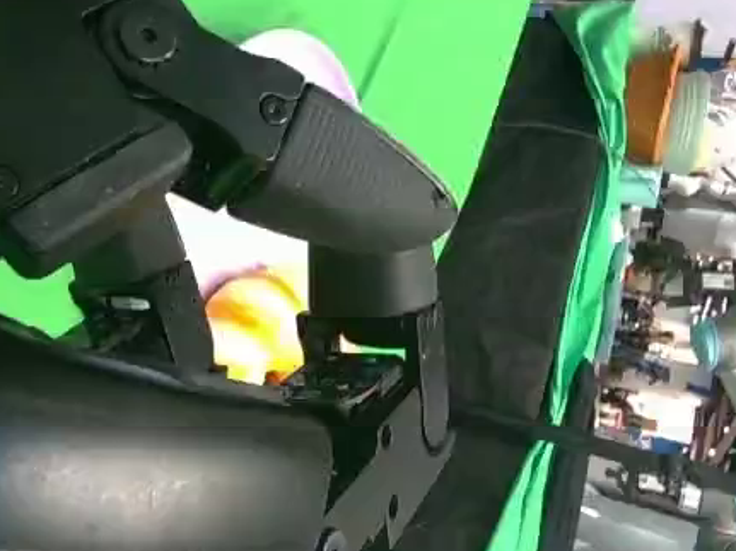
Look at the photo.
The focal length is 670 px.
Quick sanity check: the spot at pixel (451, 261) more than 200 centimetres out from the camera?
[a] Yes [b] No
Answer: [b] No
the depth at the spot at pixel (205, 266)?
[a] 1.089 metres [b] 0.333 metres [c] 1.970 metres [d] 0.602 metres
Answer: [b] 0.333 metres
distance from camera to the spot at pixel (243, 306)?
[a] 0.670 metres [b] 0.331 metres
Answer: [b] 0.331 metres
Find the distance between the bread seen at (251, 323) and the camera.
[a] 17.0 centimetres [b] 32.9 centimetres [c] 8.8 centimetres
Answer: [b] 32.9 centimetres
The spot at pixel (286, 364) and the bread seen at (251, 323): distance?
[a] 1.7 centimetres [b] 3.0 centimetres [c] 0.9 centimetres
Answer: [b] 3.0 centimetres
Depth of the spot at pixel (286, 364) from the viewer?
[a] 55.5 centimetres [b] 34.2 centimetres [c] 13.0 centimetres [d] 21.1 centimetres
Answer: [b] 34.2 centimetres
